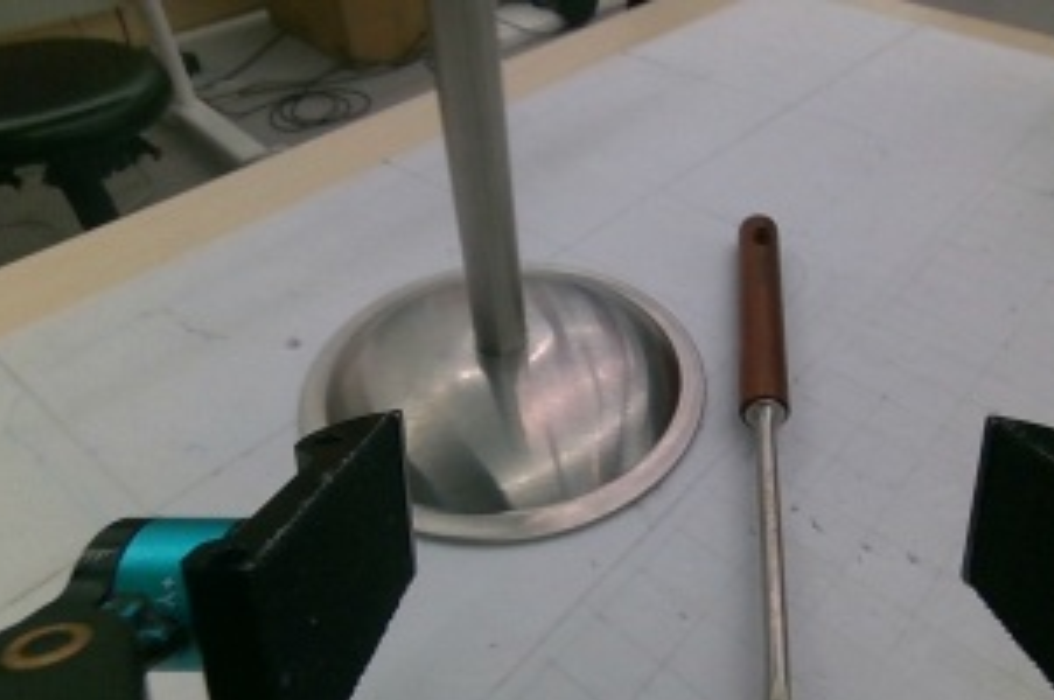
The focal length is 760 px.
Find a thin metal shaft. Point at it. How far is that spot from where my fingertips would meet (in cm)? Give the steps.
Where the fingertips would meet: pixel (681, 470), depth ≈ 11.4 cm
Thin metal shaft: pixel (495, 264), depth ≈ 24.4 cm
Ahead = object depth - fingertip depth = 24.4 - 11.4 = 13.0 cm
Right of the fingertips ≈ -4.9 cm
Down from the fingertips ≈ -5.8 cm
Distance = √(ahead² + right² + down²) = √(13.0² + (-4.9)² + (-5.8)²) = 15.1 cm
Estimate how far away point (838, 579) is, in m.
0.230
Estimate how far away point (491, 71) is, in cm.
20.3
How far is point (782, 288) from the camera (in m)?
0.334
